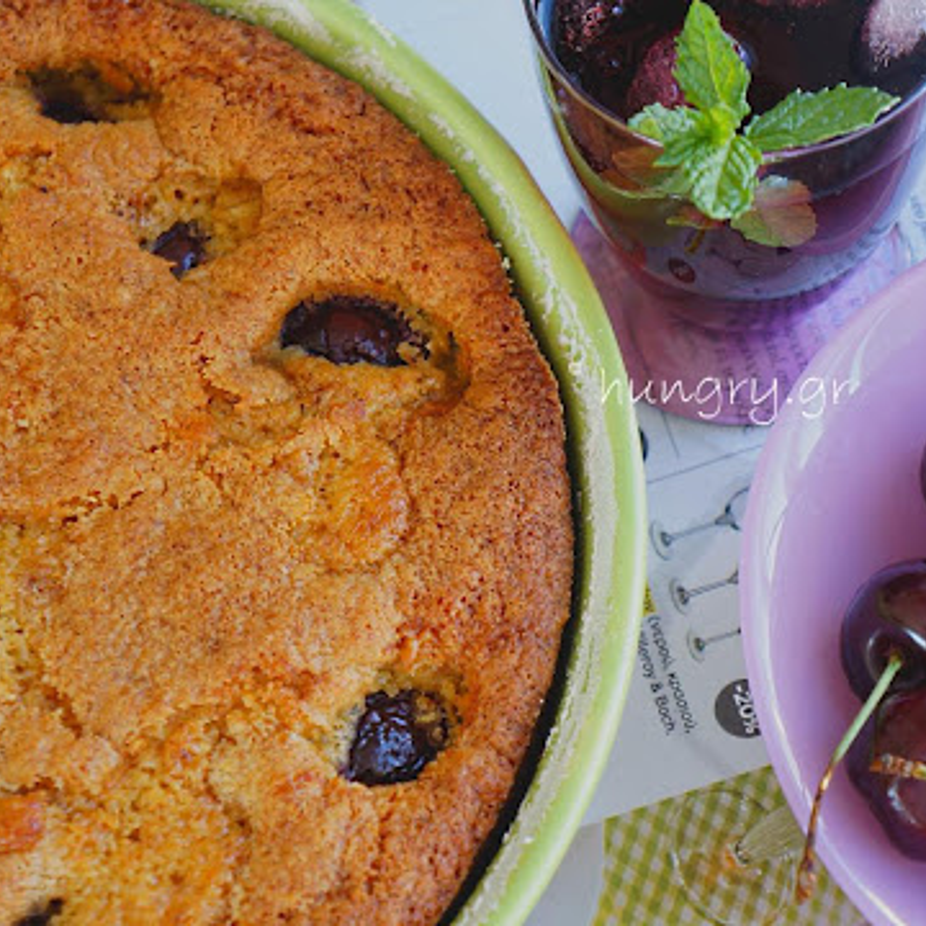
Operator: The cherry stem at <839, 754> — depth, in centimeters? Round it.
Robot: 31
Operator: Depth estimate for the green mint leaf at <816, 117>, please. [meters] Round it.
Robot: 0.33
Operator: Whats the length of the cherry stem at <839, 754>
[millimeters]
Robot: 37
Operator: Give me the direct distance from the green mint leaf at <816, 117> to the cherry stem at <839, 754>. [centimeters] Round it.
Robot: 9
